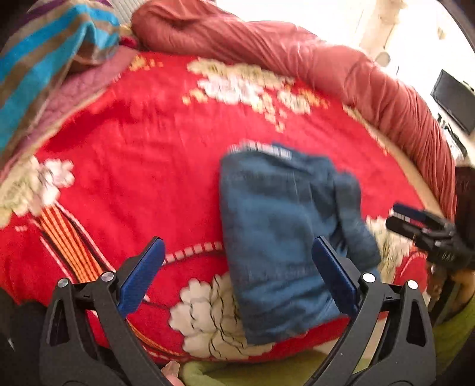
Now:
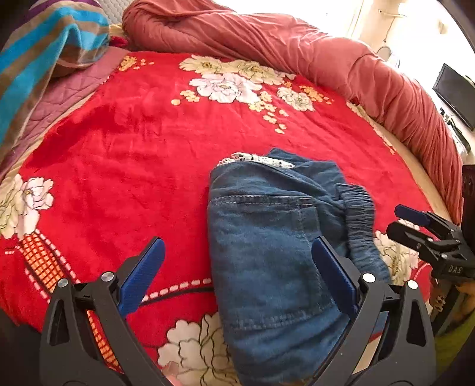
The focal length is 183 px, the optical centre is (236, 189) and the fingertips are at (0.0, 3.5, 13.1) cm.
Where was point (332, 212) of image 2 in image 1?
[326, 201]
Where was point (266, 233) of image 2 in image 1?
[270, 208]
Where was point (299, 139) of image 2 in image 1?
[297, 137]
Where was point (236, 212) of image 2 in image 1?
[243, 193]
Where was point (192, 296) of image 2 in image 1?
[205, 258]
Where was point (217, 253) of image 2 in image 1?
[228, 220]
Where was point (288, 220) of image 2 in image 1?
[288, 199]
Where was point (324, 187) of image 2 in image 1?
[319, 179]
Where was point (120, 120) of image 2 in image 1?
[136, 113]
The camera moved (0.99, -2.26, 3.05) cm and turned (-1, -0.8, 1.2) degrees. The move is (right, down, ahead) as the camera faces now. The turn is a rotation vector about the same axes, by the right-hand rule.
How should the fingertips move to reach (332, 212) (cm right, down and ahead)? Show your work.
In image 1: (326, 201)
Lens distortion: too large to triangulate
Estimated depth ≈ 13.9 cm
Right of the camera ≈ 8.1 cm
Down from the camera ≈ 1.9 cm
From the fingertips = (right, down, depth) - fingertips = (8.1, 1.9, 13.9) - (0.0, 3.5, 13.1) = (8.1, -1.6, 0.8) cm
Is that point where the fingertips would close? no
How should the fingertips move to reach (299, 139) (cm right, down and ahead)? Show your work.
In image 1: (297, 137)
Lens distortion: small
Corrected for the turn = (297, 137) rotated by (1, 0.8, -1.2) degrees = (299, 132)
Disparity in y = 132 - 139 = -7 px, too small to triangulate
Estimated depth ≈ 28.2 cm
Right of the camera ≈ 10.3 cm
Down from the camera ≈ -8.2 cm
From the fingertips = (right, down, depth) - fingertips = (10.3, -8.2, 28.2) - (0.0, 3.5, 13.1) = (10.3, -11.7, 15.1) cm
Is that point where the fingertips would close? no
